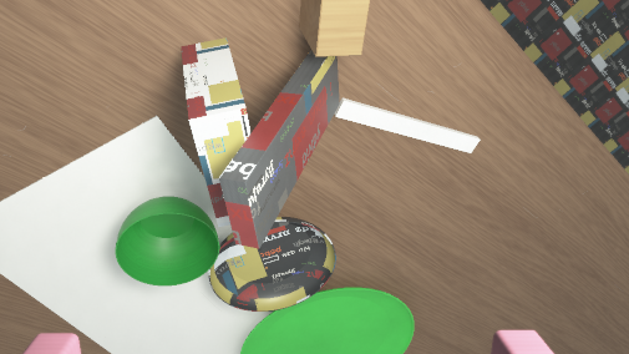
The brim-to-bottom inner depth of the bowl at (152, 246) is 47mm.
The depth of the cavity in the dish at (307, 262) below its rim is 24mm.
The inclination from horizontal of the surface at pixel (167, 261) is 65 degrees.
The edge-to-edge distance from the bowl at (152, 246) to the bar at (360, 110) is 150mm.
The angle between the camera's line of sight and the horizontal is 50 degrees.
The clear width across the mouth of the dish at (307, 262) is 136mm.
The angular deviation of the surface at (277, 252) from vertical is 90 degrees.
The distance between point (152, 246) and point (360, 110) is 246mm.
